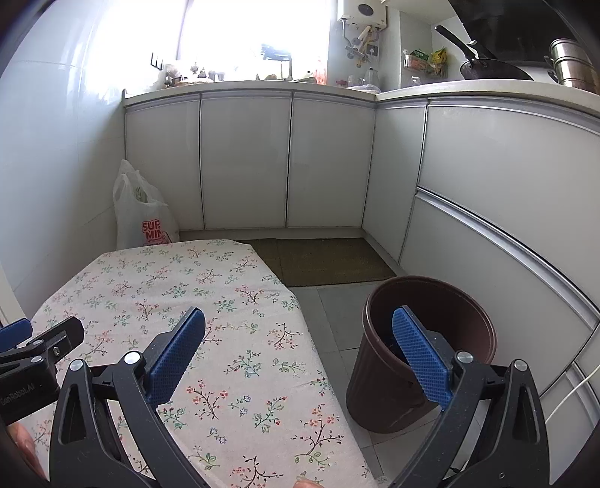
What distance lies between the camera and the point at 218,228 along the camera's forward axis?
3.533ft

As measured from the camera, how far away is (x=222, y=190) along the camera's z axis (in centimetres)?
99.4

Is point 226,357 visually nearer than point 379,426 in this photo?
Yes

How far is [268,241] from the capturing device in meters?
1.16

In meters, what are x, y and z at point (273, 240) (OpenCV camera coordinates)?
(-0.135, -0.025, 1.169)

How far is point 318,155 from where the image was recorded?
39.18 inches

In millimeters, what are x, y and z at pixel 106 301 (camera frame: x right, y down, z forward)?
(-388, 113, 331)

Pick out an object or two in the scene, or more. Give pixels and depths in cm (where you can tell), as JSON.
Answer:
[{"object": "floral cloth", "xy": [188, 300], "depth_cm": 37.5}, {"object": "brown mat", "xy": [330, 261], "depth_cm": 103.1}, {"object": "wok", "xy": [491, 68]}, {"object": "brown plastic bin", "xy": [386, 388], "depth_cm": 28.4}]

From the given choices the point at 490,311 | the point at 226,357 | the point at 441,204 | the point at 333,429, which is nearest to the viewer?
the point at 333,429

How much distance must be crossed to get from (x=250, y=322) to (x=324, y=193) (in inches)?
33.34

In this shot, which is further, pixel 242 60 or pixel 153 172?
pixel 242 60

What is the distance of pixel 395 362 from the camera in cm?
25.8

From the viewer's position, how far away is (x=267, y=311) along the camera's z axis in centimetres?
37.7

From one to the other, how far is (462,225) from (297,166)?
0.73 metres

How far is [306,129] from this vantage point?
3.063 feet

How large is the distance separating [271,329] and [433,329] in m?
0.37

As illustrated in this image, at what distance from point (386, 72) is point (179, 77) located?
1404 millimetres

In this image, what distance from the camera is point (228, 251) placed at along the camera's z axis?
549mm
